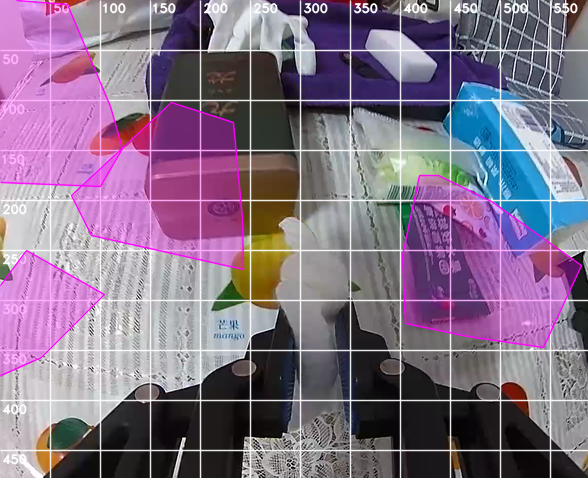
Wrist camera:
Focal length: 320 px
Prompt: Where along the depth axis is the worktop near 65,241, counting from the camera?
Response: Roughly 17.8 centimeters

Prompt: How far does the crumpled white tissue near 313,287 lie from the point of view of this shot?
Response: Roughly 11.4 centimeters

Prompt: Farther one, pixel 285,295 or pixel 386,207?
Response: Pixel 386,207

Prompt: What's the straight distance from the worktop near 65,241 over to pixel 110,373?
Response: Roughly 9.8 centimeters

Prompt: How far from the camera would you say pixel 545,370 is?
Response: Roughly 17.0 centimeters

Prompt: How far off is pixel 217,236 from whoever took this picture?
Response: Roughly 19.6 centimeters

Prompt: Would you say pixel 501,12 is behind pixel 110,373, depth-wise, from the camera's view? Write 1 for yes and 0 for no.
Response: 1

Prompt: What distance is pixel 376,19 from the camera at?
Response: Roughly 35.2 centimeters

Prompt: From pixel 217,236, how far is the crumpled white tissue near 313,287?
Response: Roughly 10.0 centimeters

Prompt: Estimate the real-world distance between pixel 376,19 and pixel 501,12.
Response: Roughly 19.2 centimeters

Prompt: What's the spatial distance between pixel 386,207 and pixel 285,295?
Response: Roughly 13.7 centimeters

